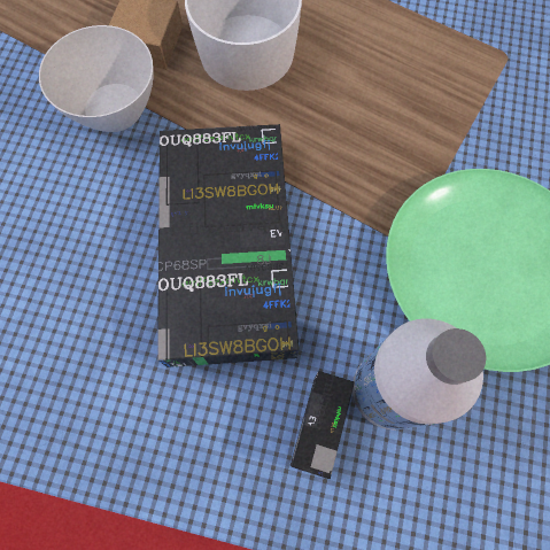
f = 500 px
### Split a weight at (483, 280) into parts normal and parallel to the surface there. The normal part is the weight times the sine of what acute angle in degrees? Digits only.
90

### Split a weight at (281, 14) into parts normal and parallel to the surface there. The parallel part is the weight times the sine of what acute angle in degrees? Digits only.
84

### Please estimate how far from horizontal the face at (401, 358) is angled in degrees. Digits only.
59

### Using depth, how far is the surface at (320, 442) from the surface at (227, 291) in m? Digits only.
0.15

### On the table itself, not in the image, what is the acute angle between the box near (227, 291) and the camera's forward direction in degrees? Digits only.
4

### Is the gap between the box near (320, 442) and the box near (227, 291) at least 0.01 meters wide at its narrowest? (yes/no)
Yes

